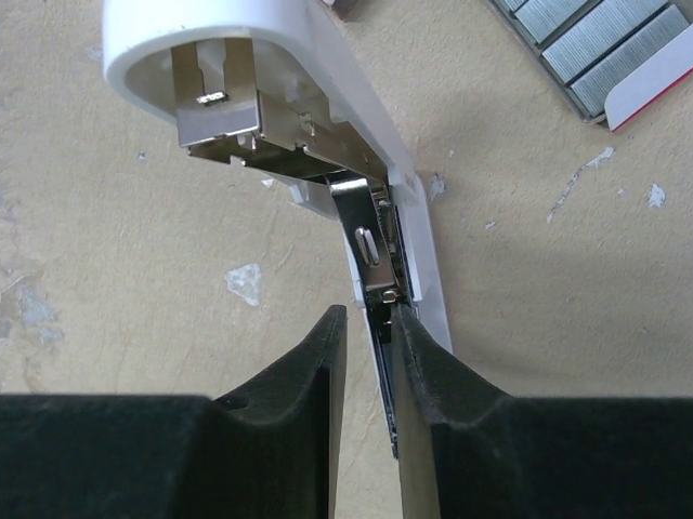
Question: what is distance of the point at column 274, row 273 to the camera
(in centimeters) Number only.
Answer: 18.8

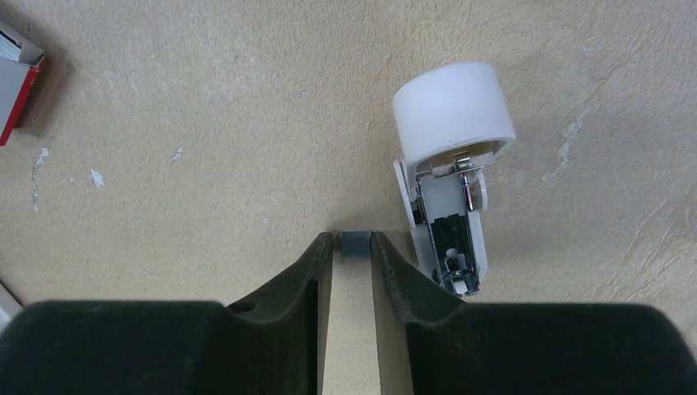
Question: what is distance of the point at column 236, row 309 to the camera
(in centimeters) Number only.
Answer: 7.3

